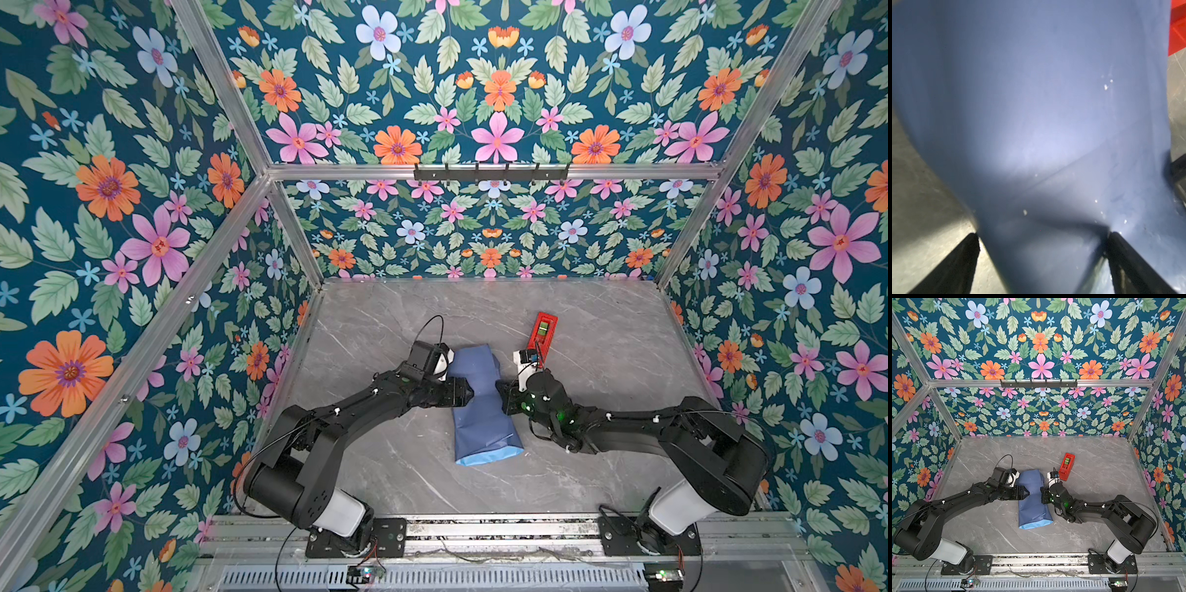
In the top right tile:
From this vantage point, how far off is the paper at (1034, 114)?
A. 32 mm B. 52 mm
B.
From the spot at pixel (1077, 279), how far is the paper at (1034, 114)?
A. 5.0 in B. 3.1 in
B.
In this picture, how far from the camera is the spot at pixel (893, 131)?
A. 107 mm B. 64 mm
A.
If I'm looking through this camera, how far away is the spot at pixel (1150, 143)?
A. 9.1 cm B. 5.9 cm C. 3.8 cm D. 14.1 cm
A.
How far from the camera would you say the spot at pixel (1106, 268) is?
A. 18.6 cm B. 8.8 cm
B.
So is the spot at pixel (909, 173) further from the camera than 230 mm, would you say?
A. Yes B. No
B.
